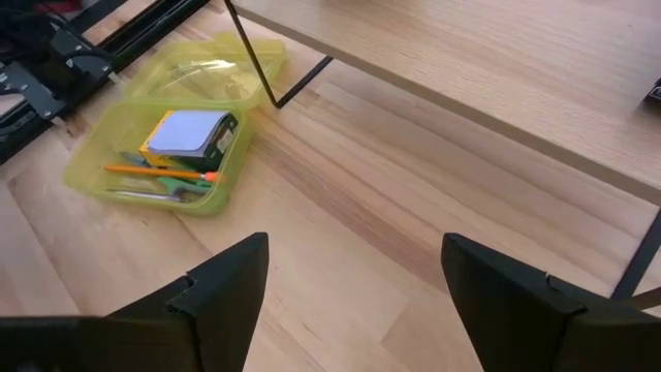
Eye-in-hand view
### Find a notepad and give the pixel.
190,131

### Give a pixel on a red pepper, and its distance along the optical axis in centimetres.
I don't see a red pepper.

